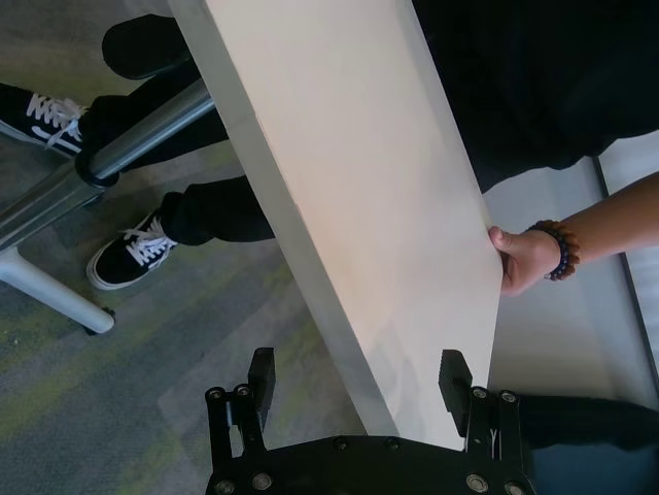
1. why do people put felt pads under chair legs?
Felt pads keep chair legs from scratching the floor and make them quieter to move.
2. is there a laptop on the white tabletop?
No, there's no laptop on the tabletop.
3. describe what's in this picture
A black gripper is in front of a bare white tabletop with a metal leg, with a hand wearing beaded bracelets at its edge and someone's legs in dark pants and black sneakers on the other side, above a grey and greenish carpet.
4. Give me the range from the camera to the surface at column 205, row 458. Tell me briefly.
Around 99.2 centimetres.
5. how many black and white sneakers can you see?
There are two black and white sneakers.
6. How much further away from here is the metal pole leg @ column 154, row 131 than the surface at column 411, row 289? Tell me briefly.
18.4 centimetres, approximately.
